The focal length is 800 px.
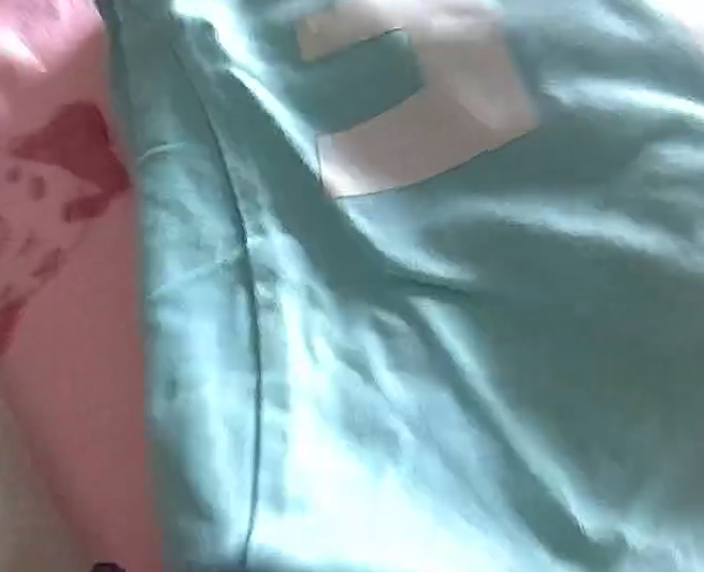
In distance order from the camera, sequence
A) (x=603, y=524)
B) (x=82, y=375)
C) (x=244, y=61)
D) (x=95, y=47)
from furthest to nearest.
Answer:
(x=95, y=47)
(x=82, y=375)
(x=244, y=61)
(x=603, y=524)

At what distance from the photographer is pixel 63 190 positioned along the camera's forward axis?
24.3 centimetres

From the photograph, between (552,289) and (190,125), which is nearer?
(552,289)

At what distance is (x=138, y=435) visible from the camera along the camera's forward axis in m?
0.193

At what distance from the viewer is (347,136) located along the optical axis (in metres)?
0.169

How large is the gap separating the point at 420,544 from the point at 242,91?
0.105 m

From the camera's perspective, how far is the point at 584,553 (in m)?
0.134

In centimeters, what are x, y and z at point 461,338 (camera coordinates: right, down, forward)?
(2.1, 0.9, 15.1)

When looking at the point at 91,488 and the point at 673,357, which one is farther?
the point at 91,488

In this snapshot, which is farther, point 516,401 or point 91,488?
point 91,488

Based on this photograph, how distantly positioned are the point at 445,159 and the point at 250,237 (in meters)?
0.044

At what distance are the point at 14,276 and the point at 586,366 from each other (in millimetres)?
171

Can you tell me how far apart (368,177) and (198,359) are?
2.02 inches

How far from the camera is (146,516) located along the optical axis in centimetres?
18.2

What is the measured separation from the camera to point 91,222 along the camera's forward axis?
23.3 centimetres

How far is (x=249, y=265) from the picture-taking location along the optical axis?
165 millimetres

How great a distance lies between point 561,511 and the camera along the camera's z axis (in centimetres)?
13.7

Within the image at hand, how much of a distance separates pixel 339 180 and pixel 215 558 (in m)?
0.080

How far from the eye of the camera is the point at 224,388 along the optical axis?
0.156 metres

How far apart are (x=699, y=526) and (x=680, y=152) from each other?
2.70 inches

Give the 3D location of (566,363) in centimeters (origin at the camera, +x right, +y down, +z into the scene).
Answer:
(4.0, 1.3, 14.5)

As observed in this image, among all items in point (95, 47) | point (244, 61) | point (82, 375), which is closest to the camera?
point (244, 61)

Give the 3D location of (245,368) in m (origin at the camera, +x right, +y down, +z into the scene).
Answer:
(-0.021, 0.016, 0.157)
